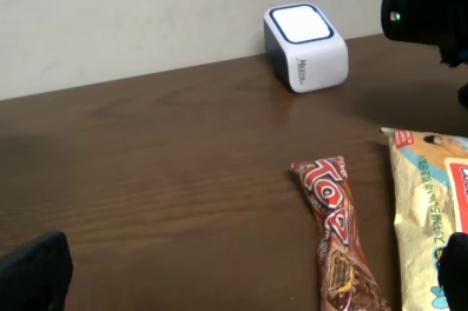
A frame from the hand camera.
> Distance of the red snack packet from the gripper fingertips?
About 0.174 metres
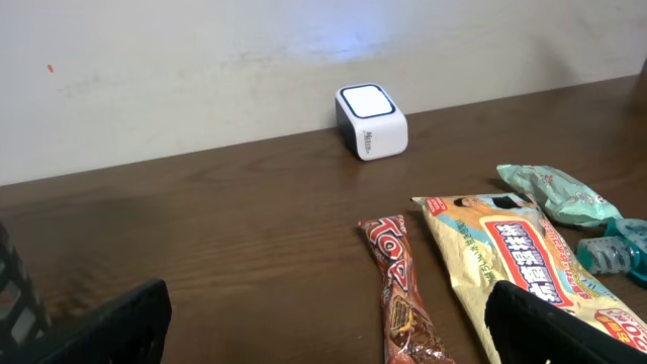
> Distance of the red snack packet from the gripper fingertips?
About 0.174 metres
